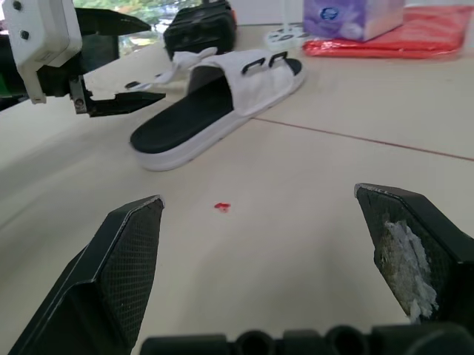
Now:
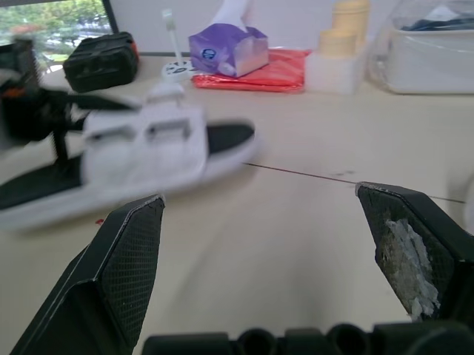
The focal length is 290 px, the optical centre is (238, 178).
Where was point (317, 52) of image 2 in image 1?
out of view
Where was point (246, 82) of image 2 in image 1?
[376, 47]
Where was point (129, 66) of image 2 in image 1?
[229, 34]
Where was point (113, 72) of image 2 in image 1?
[212, 42]
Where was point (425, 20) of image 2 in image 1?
out of view
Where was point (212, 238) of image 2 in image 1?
hidden
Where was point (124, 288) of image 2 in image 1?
on the gripper
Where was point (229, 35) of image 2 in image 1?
out of view
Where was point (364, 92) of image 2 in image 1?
out of view
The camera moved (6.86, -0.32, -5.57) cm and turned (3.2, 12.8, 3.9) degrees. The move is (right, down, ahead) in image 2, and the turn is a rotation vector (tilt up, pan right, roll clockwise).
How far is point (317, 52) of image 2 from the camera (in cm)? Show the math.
In image 1: out of view, so can't triangulate
Depth ≈ 43.3 cm
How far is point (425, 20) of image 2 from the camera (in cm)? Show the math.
In image 1: out of view, so can't triangulate
Depth ≈ 36.0 cm
